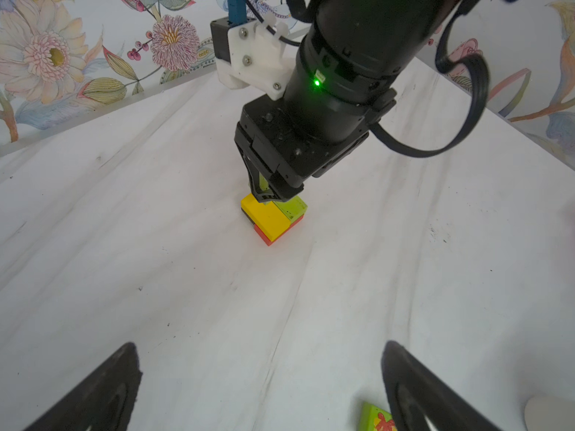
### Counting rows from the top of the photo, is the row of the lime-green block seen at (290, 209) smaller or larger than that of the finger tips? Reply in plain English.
The row number is smaller for the lime-green block seen at (290, 209).

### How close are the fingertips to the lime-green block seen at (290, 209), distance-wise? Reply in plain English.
Measured from the fingertips, the lime-green block seen at (290, 209) is 221 mm away.

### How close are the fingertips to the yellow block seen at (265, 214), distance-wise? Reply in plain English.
Measured from the fingertips, the yellow block seen at (265, 214) is 214 mm away.

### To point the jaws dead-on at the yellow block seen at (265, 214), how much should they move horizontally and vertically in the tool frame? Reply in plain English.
In the gripper's own frame, pointing the fingers straight at the yellow block seen at (265, 214) calls for a shift of 9 mm right and 47 mm down.

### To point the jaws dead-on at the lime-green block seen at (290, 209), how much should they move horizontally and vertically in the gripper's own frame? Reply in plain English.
To center the lime-green block seen at (290, 209) on the tool axis, the gripper moves 39 mm right and 43 mm down.

